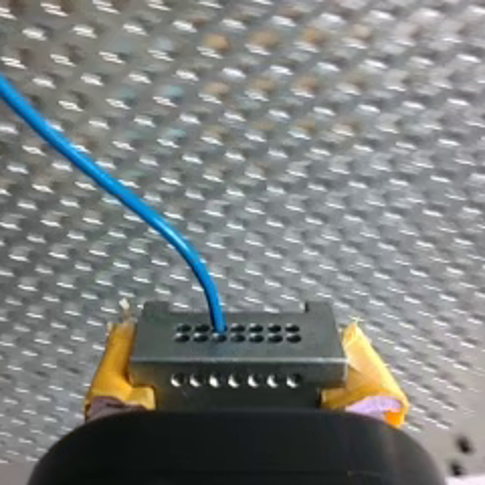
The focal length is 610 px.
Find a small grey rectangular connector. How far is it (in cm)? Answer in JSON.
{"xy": [265, 364], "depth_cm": 12.5}
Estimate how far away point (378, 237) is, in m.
0.32
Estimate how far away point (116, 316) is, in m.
0.34
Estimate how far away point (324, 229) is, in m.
0.32
